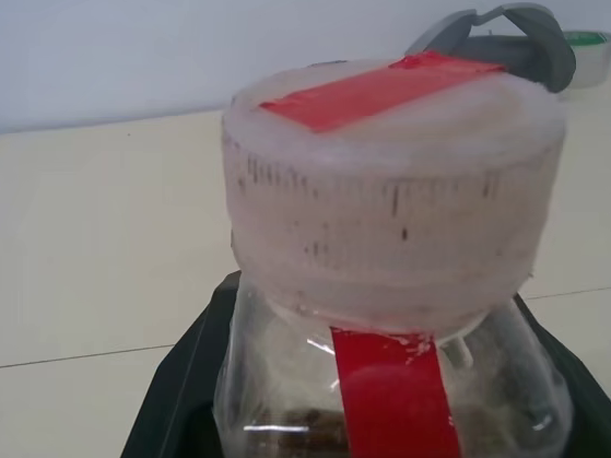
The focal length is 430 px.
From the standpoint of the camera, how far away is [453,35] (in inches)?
16.07

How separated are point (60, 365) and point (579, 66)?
53.7 cm

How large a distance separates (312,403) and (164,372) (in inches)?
0.94

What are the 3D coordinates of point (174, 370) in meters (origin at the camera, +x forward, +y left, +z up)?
(0.067, 0.020, -0.022)

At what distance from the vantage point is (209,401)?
62mm

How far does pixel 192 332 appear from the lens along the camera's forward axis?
72mm

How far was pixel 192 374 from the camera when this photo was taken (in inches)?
2.57

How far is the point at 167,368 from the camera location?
68mm

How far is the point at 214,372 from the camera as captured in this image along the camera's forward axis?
6.6 cm

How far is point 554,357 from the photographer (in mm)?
70

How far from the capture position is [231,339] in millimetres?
70

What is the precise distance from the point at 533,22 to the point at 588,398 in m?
0.461

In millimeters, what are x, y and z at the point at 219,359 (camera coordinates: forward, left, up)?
(68, 13, -20)

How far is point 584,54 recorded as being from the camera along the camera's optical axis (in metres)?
0.446

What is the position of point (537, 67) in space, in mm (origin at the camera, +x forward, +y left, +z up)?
(440, -239, 167)
